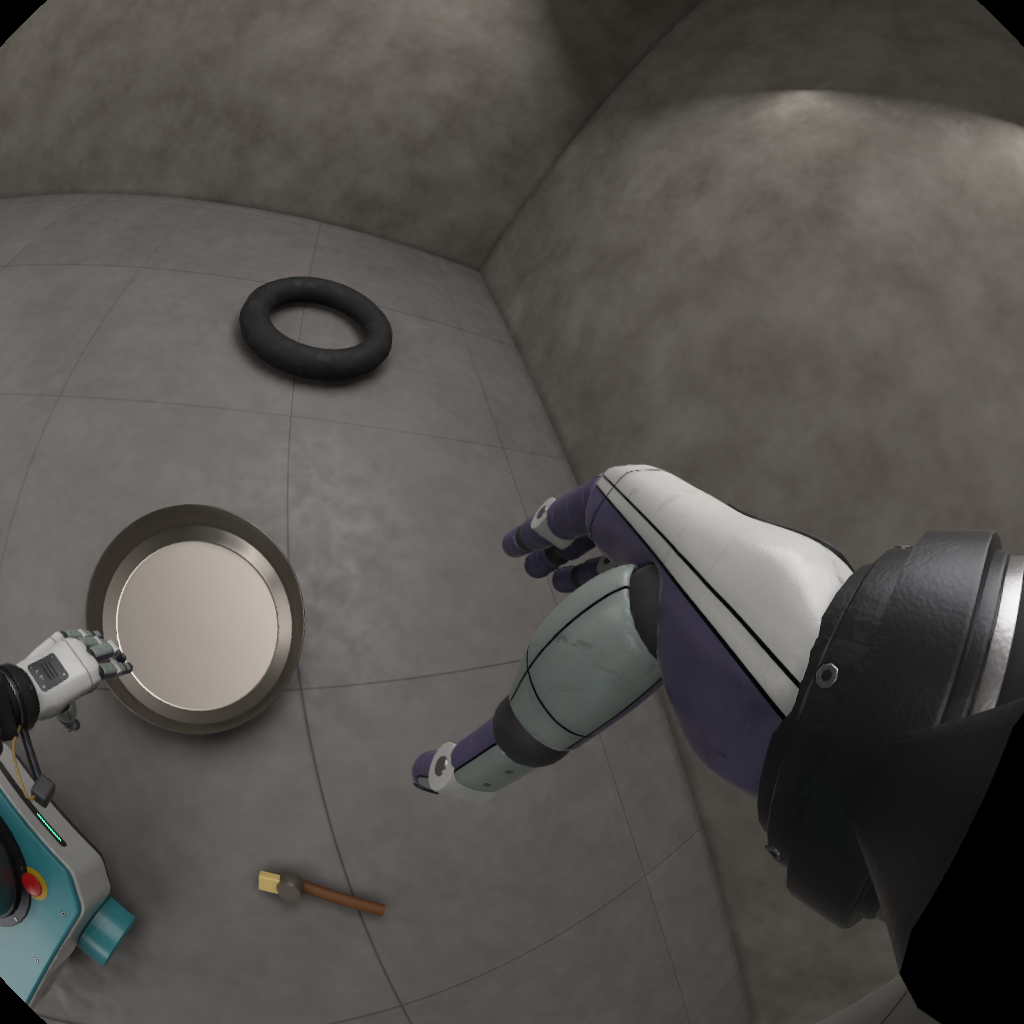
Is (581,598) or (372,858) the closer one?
(581,598)

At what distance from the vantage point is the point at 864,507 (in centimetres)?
73.3

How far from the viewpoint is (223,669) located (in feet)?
1.970

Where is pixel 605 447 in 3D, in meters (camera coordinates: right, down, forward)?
(0.328, -0.227, 1.428)

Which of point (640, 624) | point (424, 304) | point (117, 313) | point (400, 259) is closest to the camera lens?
point (640, 624)

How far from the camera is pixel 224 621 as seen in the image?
0.648 m

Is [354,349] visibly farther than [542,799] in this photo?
Yes

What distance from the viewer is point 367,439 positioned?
110.0 cm

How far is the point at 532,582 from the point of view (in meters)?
1.149

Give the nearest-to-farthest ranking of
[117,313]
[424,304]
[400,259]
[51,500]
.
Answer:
[51,500] → [117,313] → [424,304] → [400,259]

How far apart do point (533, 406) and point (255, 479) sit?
1.132 metres

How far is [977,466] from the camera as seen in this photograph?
0.490 metres

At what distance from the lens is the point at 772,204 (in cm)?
85.6

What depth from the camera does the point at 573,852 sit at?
0.743m

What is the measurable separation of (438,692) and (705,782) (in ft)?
2.861

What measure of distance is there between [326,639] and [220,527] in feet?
1.058

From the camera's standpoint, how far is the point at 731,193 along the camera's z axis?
37.93 inches

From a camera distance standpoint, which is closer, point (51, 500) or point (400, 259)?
point (51, 500)

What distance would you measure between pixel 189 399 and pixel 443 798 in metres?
1.121

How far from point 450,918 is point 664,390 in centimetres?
150.2

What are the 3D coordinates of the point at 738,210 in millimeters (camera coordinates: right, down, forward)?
(730, -971, 955)

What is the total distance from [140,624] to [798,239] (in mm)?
1828

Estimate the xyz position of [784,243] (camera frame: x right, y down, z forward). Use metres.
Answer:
(0.793, -0.781, 0.852)
